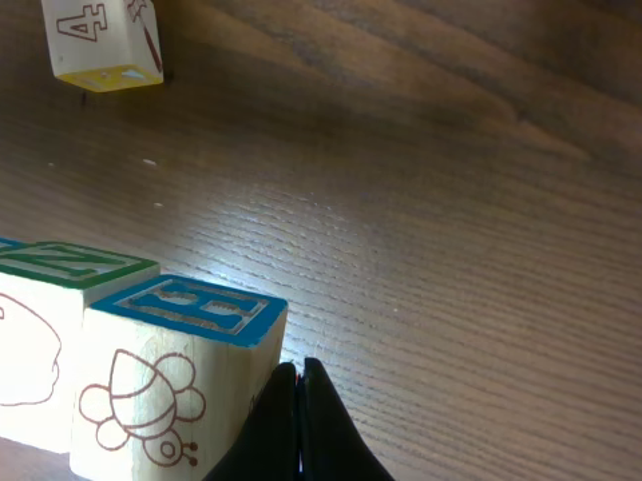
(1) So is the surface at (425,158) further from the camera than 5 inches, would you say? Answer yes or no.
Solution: Yes
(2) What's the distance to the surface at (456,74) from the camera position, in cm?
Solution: ~16.4 centimeters
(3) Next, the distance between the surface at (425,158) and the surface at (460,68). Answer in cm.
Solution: ~3.5 centimeters
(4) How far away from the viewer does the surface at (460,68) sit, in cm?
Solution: ~16.4 centimeters
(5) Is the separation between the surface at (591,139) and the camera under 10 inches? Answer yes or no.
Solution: Yes
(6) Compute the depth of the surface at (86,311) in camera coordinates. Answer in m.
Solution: ~0.077 meters
